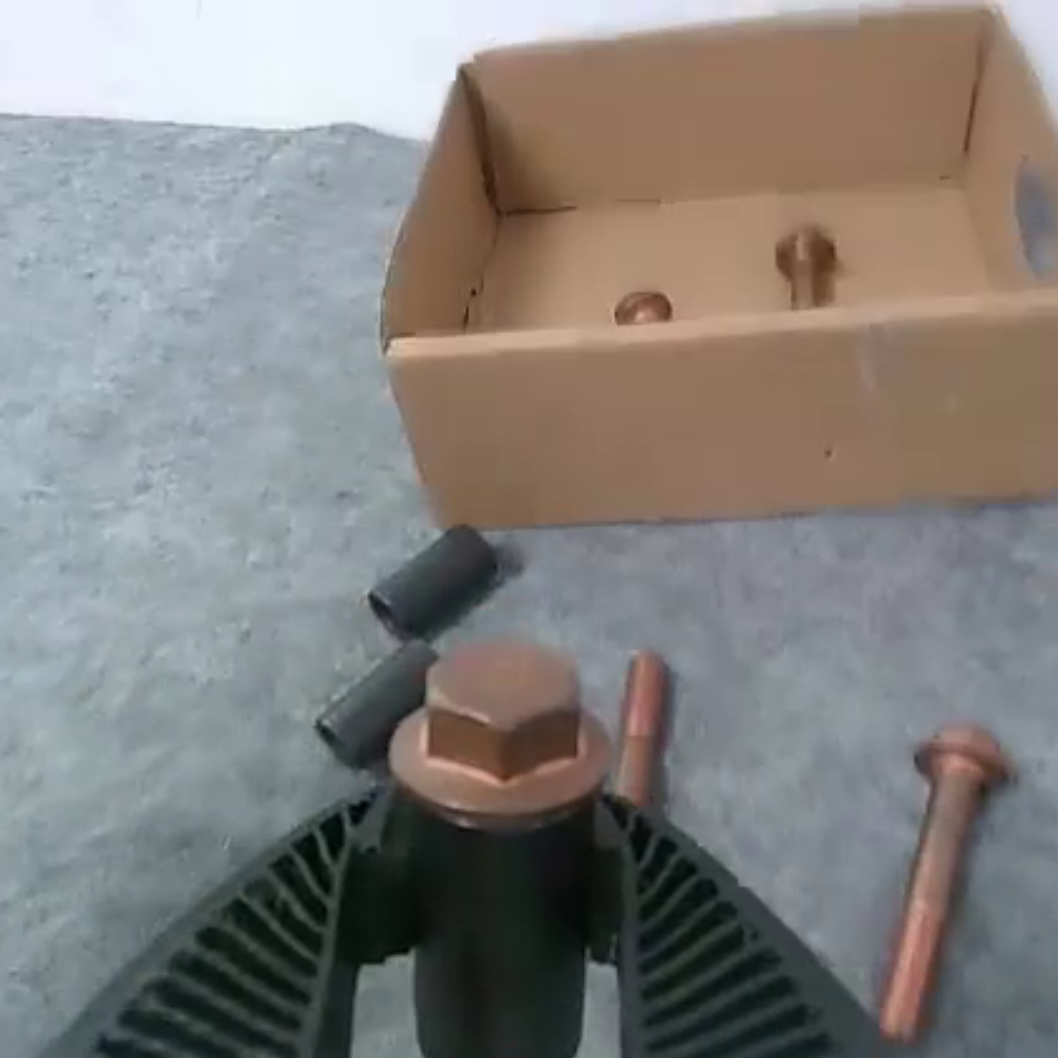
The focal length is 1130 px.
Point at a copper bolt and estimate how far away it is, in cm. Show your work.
Location: (966, 767)
Edge pixels: (881, 997), (977, 726)
Size in the image = √((977 - 881)² + (997 - 726)²) = 288 px
Physical size ≈ 6.5 cm
Depth = focal length × physical size / size in the image = 1130 × 6.5 / 288 = 25.5 cm
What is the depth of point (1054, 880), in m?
0.25
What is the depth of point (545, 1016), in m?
0.12
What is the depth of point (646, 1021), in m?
0.09
